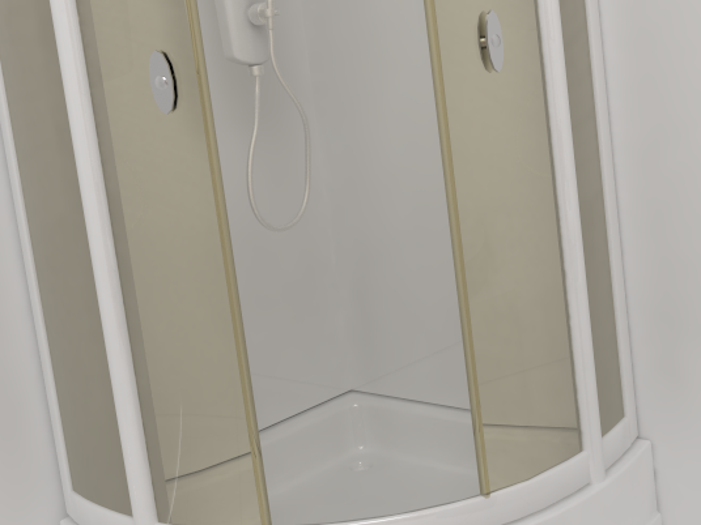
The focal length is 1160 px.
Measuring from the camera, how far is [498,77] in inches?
80.7

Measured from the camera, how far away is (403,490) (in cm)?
272

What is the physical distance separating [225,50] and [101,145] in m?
0.54

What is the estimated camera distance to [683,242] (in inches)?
90.6

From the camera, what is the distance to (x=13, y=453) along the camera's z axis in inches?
95.0

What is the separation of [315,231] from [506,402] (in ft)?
3.16

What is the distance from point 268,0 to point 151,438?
3.12ft

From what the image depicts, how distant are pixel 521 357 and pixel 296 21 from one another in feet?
3.80

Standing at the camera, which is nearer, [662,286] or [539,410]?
[539,410]

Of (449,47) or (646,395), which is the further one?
(646,395)

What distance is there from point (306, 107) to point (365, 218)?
318 mm

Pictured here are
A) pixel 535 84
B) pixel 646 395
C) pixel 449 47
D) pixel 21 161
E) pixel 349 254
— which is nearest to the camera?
pixel 449 47

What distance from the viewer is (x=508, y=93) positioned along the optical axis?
2.07m

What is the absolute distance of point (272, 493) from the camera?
2.80m

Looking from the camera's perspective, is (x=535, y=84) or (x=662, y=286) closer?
(x=535, y=84)

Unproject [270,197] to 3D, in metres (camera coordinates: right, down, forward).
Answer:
(-0.20, -0.16, 2.84)

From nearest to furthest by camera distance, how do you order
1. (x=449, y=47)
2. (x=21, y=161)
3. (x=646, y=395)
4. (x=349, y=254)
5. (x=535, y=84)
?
(x=449, y=47), (x=535, y=84), (x=21, y=161), (x=646, y=395), (x=349, y=254)

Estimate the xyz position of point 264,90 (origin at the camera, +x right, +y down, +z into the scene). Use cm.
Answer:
(-21, -42, 281)

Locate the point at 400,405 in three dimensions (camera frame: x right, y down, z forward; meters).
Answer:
(0.13, 0.36, 2.91)

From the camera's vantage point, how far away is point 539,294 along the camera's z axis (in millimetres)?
2160

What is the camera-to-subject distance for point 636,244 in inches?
93.7

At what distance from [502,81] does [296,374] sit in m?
1.14

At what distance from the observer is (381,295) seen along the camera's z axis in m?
2.92
